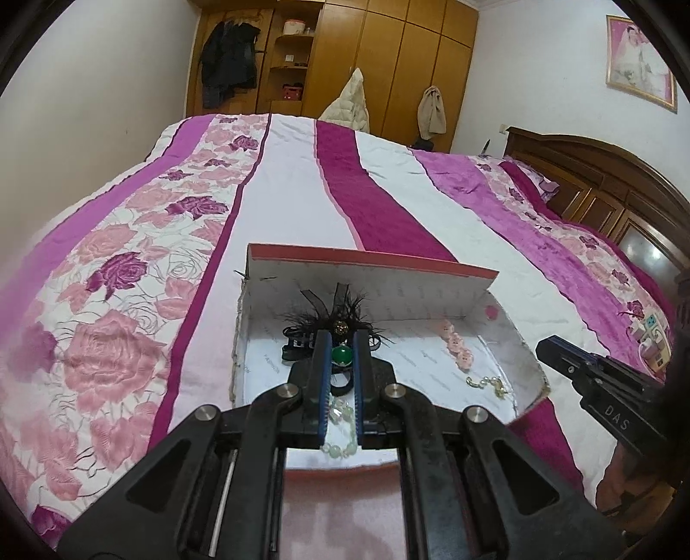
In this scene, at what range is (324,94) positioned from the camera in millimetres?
2033

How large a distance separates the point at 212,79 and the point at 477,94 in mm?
2735

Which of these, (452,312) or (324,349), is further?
(452,312)

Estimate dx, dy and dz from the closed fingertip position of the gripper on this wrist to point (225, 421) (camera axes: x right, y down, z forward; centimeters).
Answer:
(-3.3, 0.8, -6.8)

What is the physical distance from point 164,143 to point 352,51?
78.38 inches

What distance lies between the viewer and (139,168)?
619 mm

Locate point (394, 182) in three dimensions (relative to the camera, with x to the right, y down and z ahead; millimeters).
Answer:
(188, -317, 867)

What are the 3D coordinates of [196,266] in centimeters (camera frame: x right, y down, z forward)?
(-17.7, -1.0, 29.1)

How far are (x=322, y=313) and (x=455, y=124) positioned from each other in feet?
9.586

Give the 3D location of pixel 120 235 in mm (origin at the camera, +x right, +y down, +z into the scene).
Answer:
(-347, -62, 309)

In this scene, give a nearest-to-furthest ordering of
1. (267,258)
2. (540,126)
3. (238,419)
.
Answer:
(238,419) < (267,258) < (540,126)

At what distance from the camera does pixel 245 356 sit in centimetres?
21.4

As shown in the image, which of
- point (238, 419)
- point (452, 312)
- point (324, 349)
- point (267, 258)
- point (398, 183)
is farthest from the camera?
point (398, 183)

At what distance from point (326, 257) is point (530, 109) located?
225.1cm

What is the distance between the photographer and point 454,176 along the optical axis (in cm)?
103.6

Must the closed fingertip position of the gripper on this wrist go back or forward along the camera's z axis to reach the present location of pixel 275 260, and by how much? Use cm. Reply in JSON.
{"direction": "forward", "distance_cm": 8.8}

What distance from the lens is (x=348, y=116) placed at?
2.078 m

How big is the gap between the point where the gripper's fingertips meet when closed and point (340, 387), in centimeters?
9.4

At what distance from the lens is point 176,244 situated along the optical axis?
31.4 centimetres

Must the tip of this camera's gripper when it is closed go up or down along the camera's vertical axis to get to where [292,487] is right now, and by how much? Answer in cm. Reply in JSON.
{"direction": "down", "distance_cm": 11.0}

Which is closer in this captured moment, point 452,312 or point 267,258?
point 267,258

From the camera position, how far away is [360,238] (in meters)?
0.443

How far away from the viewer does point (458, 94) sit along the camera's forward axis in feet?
6.876

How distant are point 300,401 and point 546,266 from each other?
0.733 m

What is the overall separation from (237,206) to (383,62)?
2.408m

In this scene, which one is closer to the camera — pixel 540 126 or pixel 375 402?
pixel 375 402

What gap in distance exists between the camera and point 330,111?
2060 millimetres
